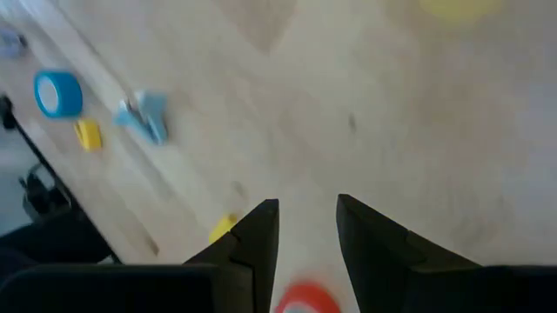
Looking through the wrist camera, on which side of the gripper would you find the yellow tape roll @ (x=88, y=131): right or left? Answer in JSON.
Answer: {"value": "left"}
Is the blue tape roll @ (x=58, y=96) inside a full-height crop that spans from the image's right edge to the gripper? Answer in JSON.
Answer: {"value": "no"}
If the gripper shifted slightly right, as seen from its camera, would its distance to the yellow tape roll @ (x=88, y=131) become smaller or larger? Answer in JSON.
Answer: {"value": "larger"}
